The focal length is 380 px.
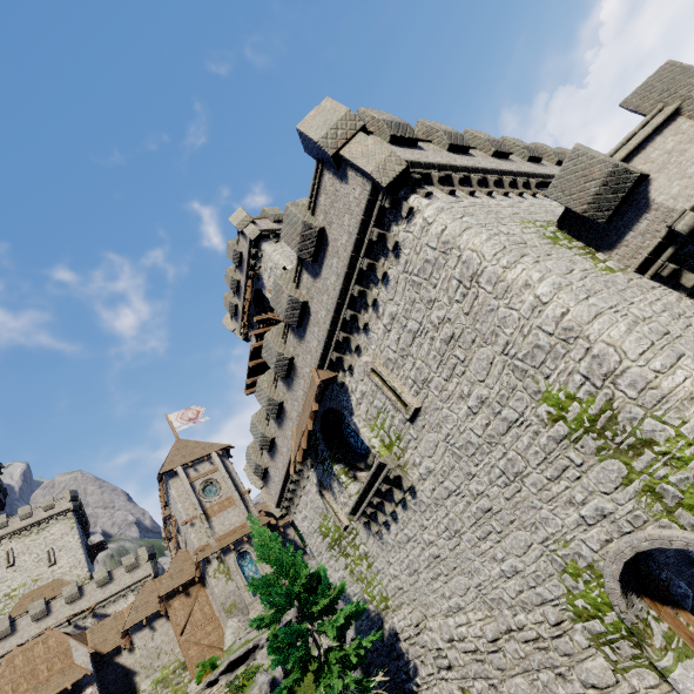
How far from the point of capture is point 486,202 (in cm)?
1139

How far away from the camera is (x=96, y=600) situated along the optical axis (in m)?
43.3

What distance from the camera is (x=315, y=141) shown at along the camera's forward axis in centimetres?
1118

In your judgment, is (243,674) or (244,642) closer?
(243,674)

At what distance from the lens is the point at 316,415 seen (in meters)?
16.9

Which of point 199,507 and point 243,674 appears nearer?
point 243,674

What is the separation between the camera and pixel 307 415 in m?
15.4

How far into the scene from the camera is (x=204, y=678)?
87.3 feet

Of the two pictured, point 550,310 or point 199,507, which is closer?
point 550,310

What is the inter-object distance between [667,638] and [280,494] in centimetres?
1768

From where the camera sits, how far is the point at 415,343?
11298 millimetres

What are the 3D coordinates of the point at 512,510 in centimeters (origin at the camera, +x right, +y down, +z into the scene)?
(447, 440, 995)

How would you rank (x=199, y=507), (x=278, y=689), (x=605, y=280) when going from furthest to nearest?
1. (x=199, y=507)
2. (x=278, y=689)
3. (x=605, y=280)

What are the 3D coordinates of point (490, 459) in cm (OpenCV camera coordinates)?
(392, 308, 1013)

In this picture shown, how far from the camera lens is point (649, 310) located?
8253mm

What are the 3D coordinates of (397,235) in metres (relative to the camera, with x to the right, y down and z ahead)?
(1.46, -3.21, 10.86)

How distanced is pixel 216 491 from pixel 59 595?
29668 mm

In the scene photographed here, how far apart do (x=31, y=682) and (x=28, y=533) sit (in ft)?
99.3

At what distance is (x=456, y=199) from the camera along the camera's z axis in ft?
35.3

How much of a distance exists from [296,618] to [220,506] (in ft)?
39.6

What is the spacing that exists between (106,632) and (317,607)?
31742 millimetres

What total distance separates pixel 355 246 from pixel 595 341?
23.1ft

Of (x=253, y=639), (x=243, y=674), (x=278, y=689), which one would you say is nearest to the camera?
(x=278, y=689)
